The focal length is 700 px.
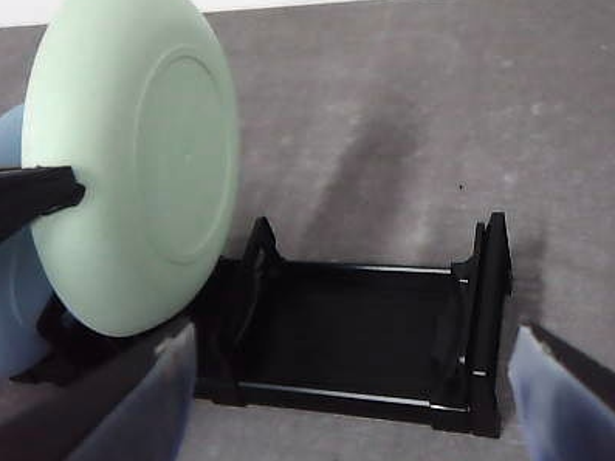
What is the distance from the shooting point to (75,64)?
33.0 cm

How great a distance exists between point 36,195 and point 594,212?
0.385 metres

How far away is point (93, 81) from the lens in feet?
1.097

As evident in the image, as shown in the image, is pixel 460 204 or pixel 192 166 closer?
pixel 192 166

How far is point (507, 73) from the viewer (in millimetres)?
637

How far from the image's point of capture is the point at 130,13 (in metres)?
0.352

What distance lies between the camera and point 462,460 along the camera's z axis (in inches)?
16.80

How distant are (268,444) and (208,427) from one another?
0.047m

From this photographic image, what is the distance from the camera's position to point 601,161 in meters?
0.540

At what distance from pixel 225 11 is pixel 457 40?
305 mm

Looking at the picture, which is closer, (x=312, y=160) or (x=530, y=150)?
(x=530, y=150)

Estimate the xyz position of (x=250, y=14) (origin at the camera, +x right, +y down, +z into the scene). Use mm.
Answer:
(-68, -257, 826)

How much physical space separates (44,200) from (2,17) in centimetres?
75.0

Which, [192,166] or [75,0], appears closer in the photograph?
[75,0]

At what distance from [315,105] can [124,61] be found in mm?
353

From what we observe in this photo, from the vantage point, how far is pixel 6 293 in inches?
17.89

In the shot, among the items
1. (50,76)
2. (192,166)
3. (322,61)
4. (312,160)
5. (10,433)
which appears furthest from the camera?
(322,61)

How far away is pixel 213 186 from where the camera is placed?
0.437m

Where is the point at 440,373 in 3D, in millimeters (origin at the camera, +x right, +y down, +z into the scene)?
(85, 91, 443)

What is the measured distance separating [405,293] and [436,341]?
53 millimetres

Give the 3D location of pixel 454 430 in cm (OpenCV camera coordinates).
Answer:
(9.2, 12.5, 43.8)

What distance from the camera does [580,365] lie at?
10.7cm

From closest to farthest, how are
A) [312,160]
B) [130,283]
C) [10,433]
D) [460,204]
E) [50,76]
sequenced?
[10,433] → [50,76] → [130,283] → [460,204] → [312,160]
